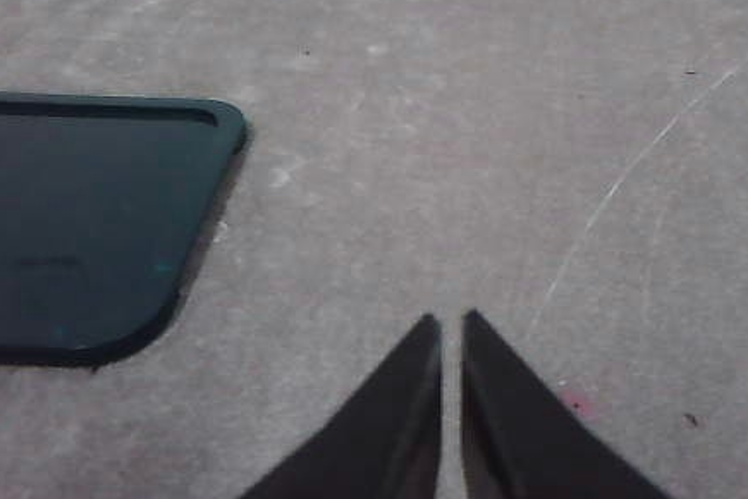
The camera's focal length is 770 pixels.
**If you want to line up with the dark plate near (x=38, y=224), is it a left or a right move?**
Looks like left.

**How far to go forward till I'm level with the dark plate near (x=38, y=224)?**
17.7 cm ahead.

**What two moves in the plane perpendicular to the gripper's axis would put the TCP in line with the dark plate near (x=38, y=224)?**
Shift 16.4 cm left and 6.8 cm down.

